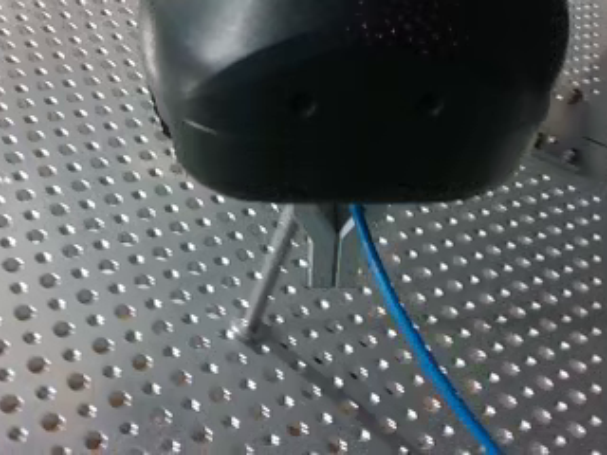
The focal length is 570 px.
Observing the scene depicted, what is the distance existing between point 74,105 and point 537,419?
1.054 ft

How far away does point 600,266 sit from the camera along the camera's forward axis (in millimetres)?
384

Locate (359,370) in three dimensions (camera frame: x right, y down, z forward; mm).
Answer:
(29, 74, 297)

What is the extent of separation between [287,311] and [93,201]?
12.3cm

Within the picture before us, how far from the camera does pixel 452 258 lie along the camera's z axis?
35.6 cm

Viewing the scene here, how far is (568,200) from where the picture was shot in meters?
0.42

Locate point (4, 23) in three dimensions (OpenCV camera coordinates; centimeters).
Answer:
(-19.9, -13.6, 38.5)

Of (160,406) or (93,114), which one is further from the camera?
(93,114)

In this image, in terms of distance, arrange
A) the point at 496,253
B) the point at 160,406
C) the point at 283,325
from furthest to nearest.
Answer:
the point at 496,253 → the point at 283,325 → the point at 160,406

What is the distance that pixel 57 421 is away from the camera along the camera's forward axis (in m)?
0.24

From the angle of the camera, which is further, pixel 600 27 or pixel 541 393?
pixel 600 27

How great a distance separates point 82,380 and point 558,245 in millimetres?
303

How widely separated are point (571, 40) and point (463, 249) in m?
0.32

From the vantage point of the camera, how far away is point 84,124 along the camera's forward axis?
349 mm

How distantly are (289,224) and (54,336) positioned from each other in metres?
0.13

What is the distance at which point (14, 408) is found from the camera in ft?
0.80

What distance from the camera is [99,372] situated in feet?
0.85

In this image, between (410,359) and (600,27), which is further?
(600,27)

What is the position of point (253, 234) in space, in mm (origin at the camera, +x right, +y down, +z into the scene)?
(-29, 4, 331)

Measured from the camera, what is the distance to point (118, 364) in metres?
0.27

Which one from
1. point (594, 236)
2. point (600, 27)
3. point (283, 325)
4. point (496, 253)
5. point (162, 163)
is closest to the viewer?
point (283, 325)

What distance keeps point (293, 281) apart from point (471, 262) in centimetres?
11.7

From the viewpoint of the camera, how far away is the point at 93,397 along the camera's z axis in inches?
9.97
